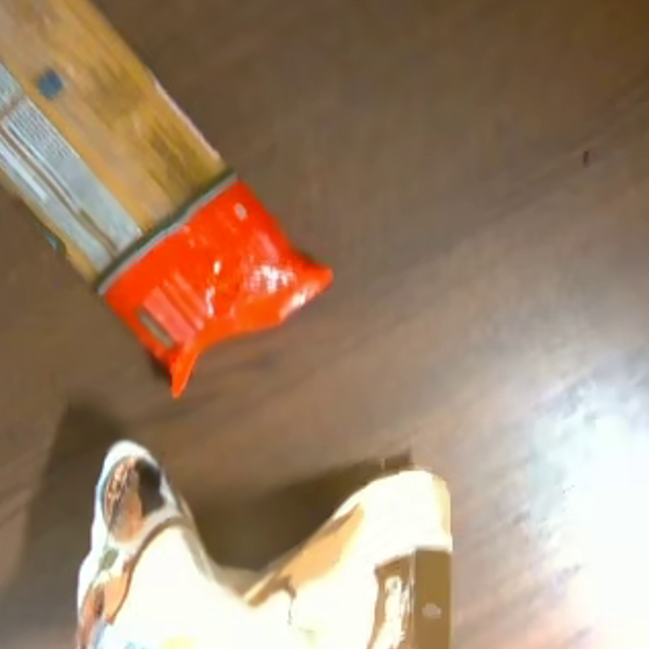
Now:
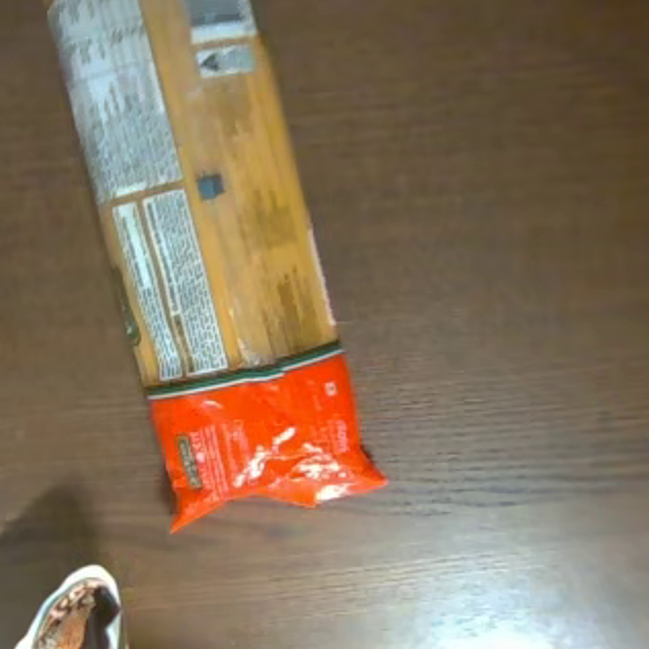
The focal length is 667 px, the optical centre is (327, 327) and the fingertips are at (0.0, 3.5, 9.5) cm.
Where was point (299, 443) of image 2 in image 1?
[234, 267]
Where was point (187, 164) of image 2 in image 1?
[20, 75]
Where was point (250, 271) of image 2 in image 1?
[120, 141]
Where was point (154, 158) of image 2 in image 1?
out of view
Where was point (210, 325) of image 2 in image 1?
[110, 203]
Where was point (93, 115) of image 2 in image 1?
out of view
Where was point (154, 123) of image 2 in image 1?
out of view
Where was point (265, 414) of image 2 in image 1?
[193, 257]
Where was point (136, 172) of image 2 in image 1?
out of view
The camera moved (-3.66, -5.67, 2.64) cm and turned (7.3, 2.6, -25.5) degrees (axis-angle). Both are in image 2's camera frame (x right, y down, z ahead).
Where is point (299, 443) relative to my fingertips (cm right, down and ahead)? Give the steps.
Same point in image 1: (234, 267)
Lens distortion: small
Corrected for the turn = (234, 267) rotated by (-7.3, -2.6, 25.5) degrees = (221, 308)
Disparity in y = 308 - 443 = -135 px
Pixels from centre = 308 - 327 = -19 px
Depth = (focal length * move down - pixels from centre * move ahead) / disparity = (667 * (-5.67) - (-19) * 2.64) / (-135) = (-3781.89 - (-50.16)) / (-135) = -3731.73 / (-135) = 27.6 cm
Right of the camera = (x - centre x) * depth / focal length = (299 - 327) * 27.6 / 667 = -1.2 cm
Down from the camera = (y - centre y) * depth / focal length = (443 - 327) * 27.6 / 667 = 4.8 cm
Offset = (right, down, depth) - fingertips = (-1.2, 4.8, 27.6) - (0.0, 3.5, 9.5) = (-1.2, 1.3, 18.1) cm
Would closing now pinch that exact spot? no
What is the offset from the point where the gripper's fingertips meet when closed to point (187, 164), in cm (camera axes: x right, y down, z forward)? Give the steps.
Same point in image 1: (20, 75)
Lens distortion: small
Corrected for the turn = (20, 75) rotated by (-7.3, -2.6, 25.5) degrees = (117, 53)
Disparity in y = 53 - 164 = -111 px
Pixels from centre = 53 - 327 = -274 px
Depth = (focal length * move down - pixels from centre * move ahead) / disparity = (667 * (-5.67) - (-274) * 2.64) / (-111) = (-3781.89 - (-723.36)) / (-111) = -3058.53 / (-111) = 27.6 cm
Right of the camera = (x - centre x) * depth / focal length = (187 - 327) * 27.6 / 667 = -5.8 cm
Down from the camera = (y - centre y) * depth / focal length = (164 - 327) * 27.6 / 667 = -6.7 cm
Offset = (right, down, depth) - fingertips = (-5.8, -6.7, 27.6) - (0.0, 3.5, 9.5) = (-5.8, -10.2, 18.1) cm
Would closing now pinch that exact spot? no
